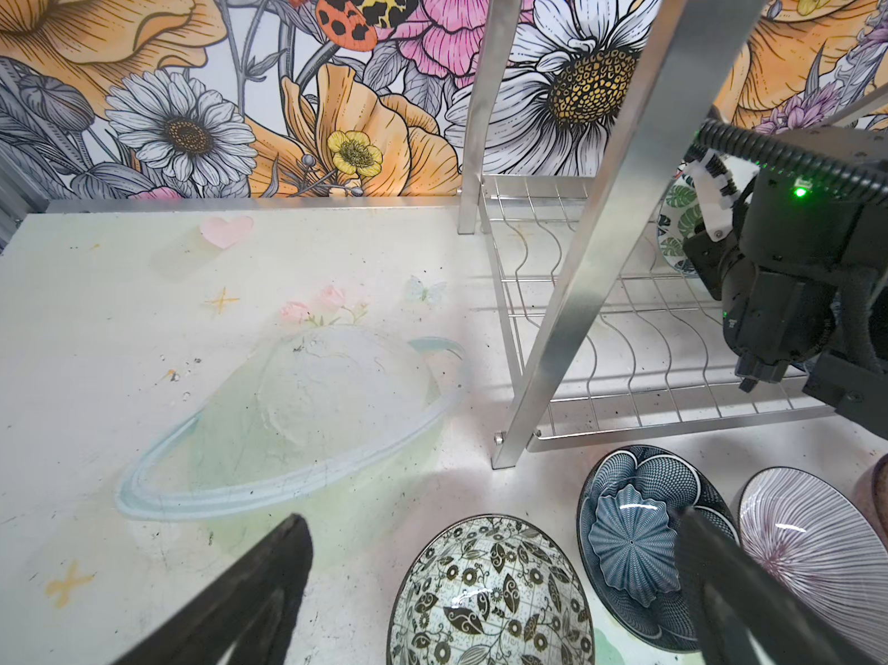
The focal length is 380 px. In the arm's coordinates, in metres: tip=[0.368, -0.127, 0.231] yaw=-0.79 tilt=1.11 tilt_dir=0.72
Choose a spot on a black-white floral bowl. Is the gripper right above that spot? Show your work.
Black-white floral bowl: at (489, 605)
Spot straight below the gripper: (453, 596)
Offset right in the image ≈ 0.025 m
Offset up in the image ≈ -0.005 m
Image right, in the arm's axes = (cos(yaw), sin(yaw)) = (cos(-0.79), sin(-0.79)) = (0.704, -0.710)
Image up, in the arm's axes = (-sin(yaw), cos(yaw)) = (0.710, 0.704)
Move = offset right × image right + offset up × image up = 0.025 × (0.704, -0.710) + (-0.005) × (0.710, 0.704) = (0.014, -0.021) m
New position = tip + move = (0.368, -0.127) + (0.014, -0.021) = (0.382, -0.148) m
Length of the move = √(0.014² + (-0.021)²) = 0.025 m
Lined up (within 0.02 m)? 0.025 ≥ 0.02, so no
